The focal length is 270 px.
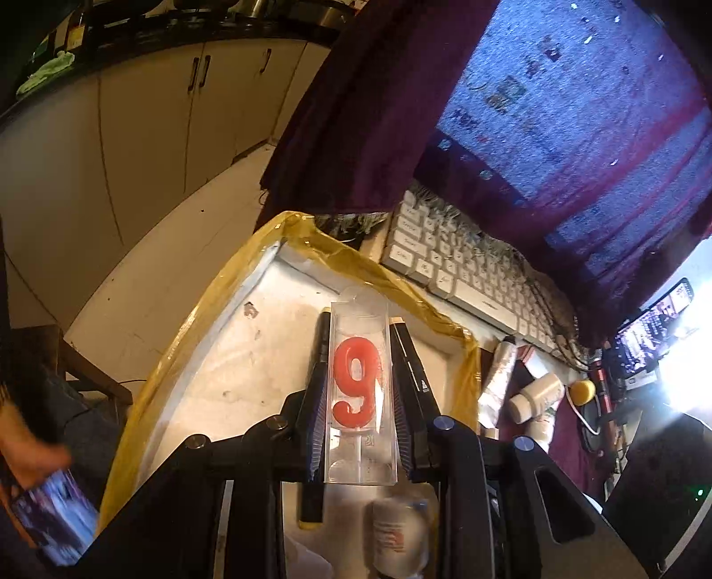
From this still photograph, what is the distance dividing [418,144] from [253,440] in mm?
221

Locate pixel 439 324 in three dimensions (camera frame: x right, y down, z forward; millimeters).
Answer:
(66, 17, 210)

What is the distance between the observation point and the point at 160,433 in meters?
0.102

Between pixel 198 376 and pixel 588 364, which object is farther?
pixel 588 364

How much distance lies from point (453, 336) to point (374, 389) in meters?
0.120

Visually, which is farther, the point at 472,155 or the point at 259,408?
the point at 472,155

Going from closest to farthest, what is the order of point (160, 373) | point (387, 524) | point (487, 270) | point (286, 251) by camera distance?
1. point (160, 373)
2. point (387, 524)
3. point (286, 251)
4. point (487, 270)

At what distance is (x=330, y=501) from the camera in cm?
13.5

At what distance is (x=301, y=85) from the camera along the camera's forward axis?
0.995 meters

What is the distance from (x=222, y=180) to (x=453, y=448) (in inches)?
50.24

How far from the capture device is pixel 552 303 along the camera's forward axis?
13.24 inches

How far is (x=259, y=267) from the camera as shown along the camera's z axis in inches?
6.58

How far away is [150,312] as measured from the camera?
66.8cm

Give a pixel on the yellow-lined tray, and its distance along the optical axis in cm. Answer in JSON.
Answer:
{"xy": [285, 223], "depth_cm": 16.6}

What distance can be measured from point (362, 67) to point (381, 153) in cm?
7.1

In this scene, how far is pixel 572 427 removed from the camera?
0.288m

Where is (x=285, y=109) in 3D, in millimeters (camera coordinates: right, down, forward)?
(-360, -978, 1102)

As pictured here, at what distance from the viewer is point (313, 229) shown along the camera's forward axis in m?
0.171
